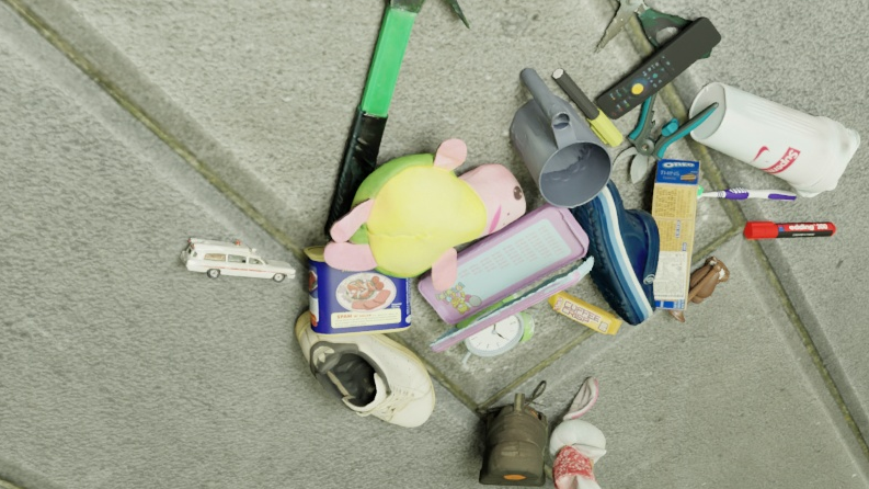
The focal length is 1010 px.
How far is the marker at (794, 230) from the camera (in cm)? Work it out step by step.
Edges: (743, 230), (836, 230)
Real size parallel to the image plane ≈ 12.8 cm
Size in the image = 836 - 743 = 93 px
Distance = focal length * real size / size in the image = 1010 * 12.8 / 93 = 139.0 cm
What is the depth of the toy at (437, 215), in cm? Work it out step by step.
Edges: (334, 268), (462, 140)
Real size parallel to the image plane ≈ 19.3 cm
Size in the image = sqrt((462 - 334)^2 + (268 - 140)^2) = 181 px
Distance = focal length * real size / size in the image = 1010 * 19.3 / 181 = 107.7 cm
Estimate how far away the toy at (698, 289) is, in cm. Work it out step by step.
Edges: (669, 313), (723, 262)
Real size parallel to the image plane ≈ 10.2 cm
Size in the image = sqrt((723 - 669)^2 + (313 - 262)^2) = 74 px
Distance = focal length * real size / size in the image = 1010 * 10.2 / 74 = 139.2 cm
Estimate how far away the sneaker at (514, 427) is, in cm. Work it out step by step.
Edges: (540, 381), (532, 486)
Real size parallel to the image plane ≈ 14.6 cm
Size in the image = sqrt((540 - 532)^2 + (486 - 381)^2) = 105 px
Distance = focal length * real size / size in the image = 1010 * 14.6 / 105 = 140.4 cm
